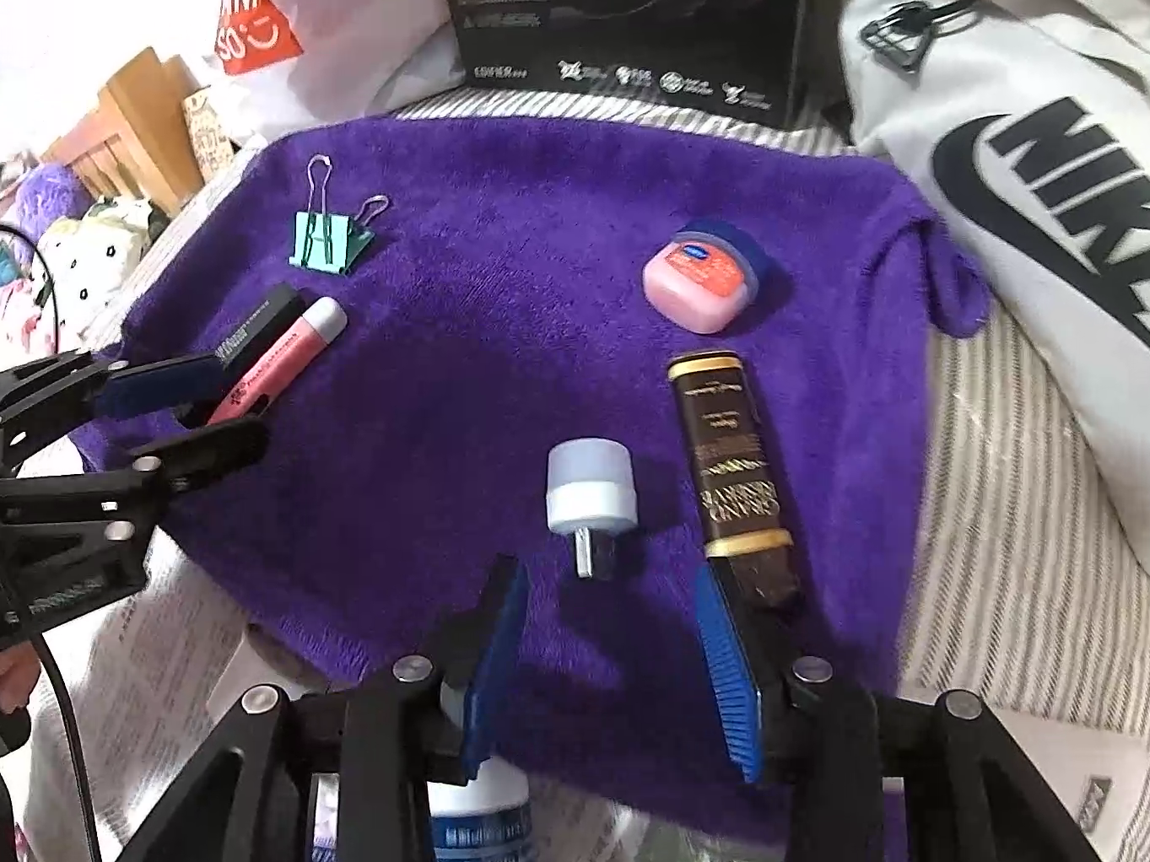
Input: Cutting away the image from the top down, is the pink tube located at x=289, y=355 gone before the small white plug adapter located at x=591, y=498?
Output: yes
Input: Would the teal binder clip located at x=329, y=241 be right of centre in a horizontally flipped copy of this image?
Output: yes
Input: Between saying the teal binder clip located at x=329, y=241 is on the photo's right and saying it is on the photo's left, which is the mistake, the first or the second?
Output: the first
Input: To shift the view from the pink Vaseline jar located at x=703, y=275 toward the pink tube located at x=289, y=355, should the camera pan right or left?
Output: left
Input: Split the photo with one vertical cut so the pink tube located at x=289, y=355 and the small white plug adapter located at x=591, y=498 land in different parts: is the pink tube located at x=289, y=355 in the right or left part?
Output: left
